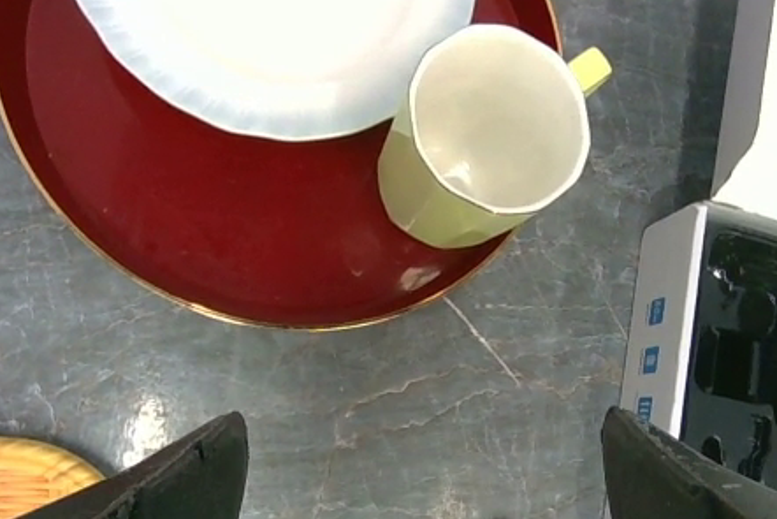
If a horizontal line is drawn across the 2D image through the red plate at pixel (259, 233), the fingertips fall below it.
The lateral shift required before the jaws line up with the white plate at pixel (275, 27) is 3 inches left.
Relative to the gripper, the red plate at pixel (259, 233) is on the left.
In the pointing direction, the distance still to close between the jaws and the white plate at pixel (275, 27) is 11 inches.
